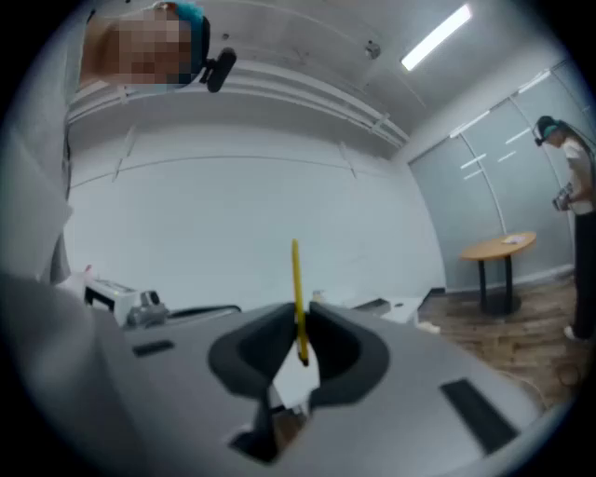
When the point at (328,298) and the point at (405,224) are compared by camera distance, the farther is the point at (405,224).
The depth of the point at (407,207) is 205.5 cm.
The point at (286,264) sits 100.4 cm from the camera.
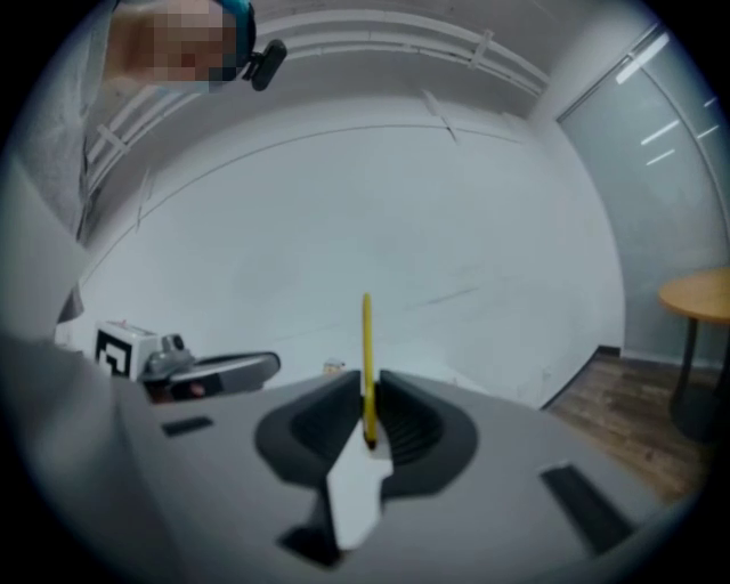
The depth of the point at (428,305) is 75.7 cm.
The point at (480,340) sits 75.7 cm from the camera.
